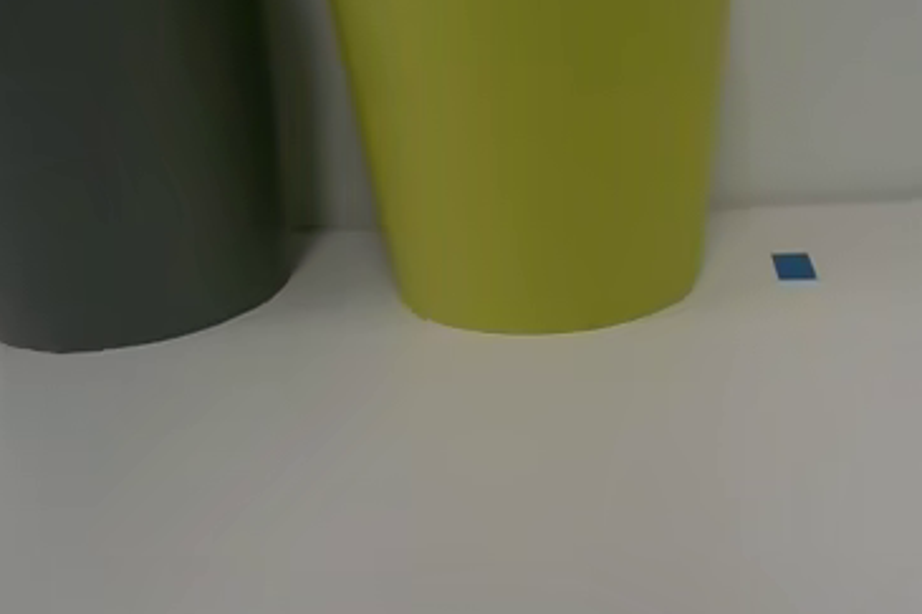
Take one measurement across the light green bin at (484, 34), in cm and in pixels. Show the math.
Actual size ≈ 16.7 cm
Opposite edges: (340, 36), (726, 31)
Size in the image = √((726 - 340)² + (36 - 31)²) = 386 px
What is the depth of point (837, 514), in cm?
31.4
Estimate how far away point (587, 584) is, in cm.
29.1
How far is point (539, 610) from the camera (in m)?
0.282
